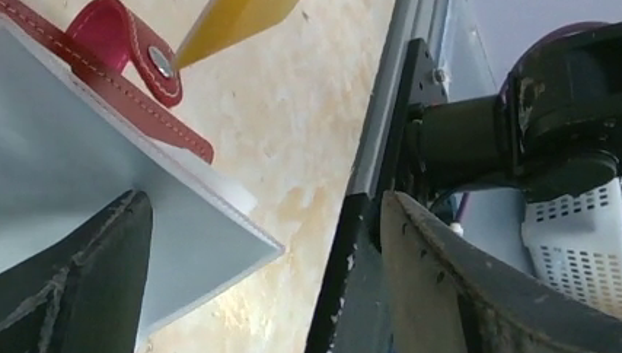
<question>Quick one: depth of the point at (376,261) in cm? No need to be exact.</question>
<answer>37 cm</answer>
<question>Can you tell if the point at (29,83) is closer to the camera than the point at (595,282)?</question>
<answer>yes</answer>
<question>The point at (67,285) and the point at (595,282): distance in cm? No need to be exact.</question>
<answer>75 cm</answer>
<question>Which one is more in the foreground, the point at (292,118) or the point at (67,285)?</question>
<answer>the point at (67,285)</answer>
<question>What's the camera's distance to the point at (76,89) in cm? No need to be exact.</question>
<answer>12 cm</answer>
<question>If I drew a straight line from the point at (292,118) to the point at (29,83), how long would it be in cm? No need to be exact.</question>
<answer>20 cm</answer>
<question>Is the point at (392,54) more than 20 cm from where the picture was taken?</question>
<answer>yes</answer>
